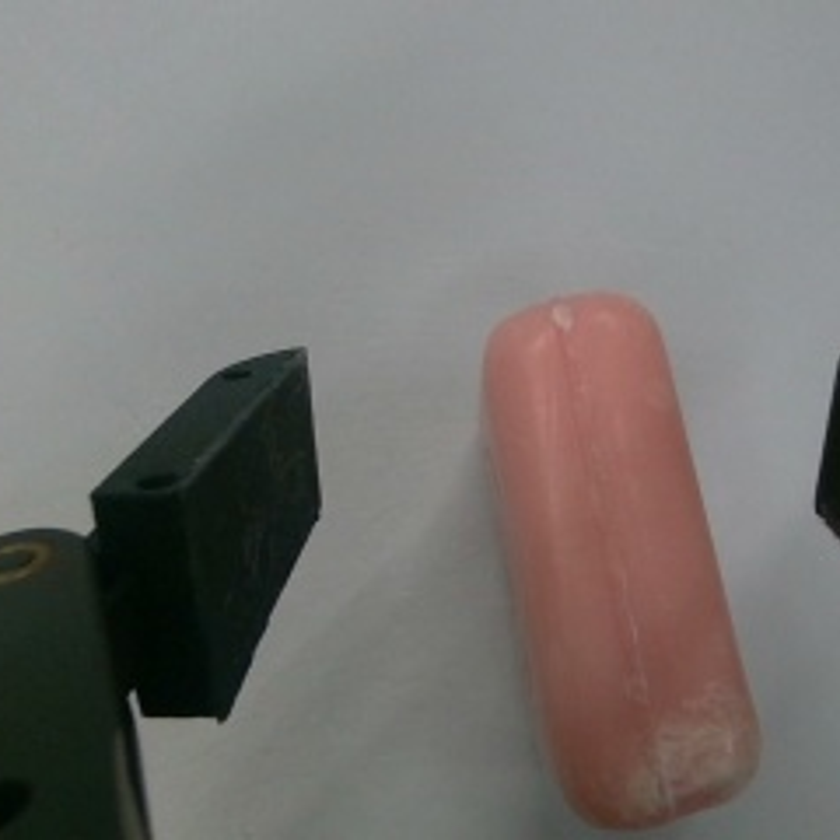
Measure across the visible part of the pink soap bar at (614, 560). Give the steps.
Physical size ≈ 3.0 cm
Edge pixels: (514, 585), (707, 537)
Apparent size = √((707 − 514)² + (585 − 537)²) = 199 px
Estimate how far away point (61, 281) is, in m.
0.17
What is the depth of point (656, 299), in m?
0.18
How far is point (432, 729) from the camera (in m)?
0.15
